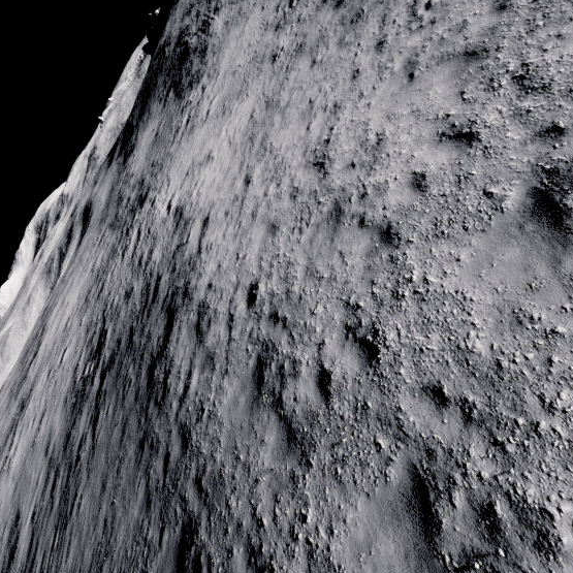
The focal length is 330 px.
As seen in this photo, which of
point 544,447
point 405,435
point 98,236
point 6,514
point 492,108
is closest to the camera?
point 544,447

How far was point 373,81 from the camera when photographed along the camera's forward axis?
9.13 meters

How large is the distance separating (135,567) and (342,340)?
26.6ft

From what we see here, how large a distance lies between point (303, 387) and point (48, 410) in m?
24.4

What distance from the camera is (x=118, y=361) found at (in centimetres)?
1548

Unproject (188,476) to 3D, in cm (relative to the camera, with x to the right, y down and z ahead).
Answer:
(-234, 456, 782)

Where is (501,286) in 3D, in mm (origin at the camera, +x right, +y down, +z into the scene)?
(2840, 7, 4336)

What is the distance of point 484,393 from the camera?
393 cm

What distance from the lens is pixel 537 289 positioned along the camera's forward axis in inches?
158

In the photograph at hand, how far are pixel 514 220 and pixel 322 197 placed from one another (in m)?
4.65

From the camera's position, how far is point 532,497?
10.6 feet

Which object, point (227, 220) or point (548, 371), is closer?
point (548, 371)

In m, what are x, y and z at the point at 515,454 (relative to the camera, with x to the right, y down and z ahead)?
(2.46, 1.81, 3.47)

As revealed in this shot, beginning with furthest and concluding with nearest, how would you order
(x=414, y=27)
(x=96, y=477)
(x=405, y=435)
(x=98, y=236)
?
(x=98, y=236), (x=96, y=477), (x=414, y=27), (x=405, y=435)

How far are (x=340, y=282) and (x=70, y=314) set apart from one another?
32673 millimetres

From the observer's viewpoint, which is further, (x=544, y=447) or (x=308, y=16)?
(x=308, y=16)

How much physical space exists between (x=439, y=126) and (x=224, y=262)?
23.6ft

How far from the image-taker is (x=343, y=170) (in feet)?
26.9

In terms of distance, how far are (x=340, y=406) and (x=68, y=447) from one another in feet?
56.4

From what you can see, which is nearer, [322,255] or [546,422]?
[546,422]

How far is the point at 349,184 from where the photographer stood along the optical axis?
7.84m

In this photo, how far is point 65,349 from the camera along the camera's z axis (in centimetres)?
2589

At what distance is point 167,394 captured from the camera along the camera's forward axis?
10265 mm
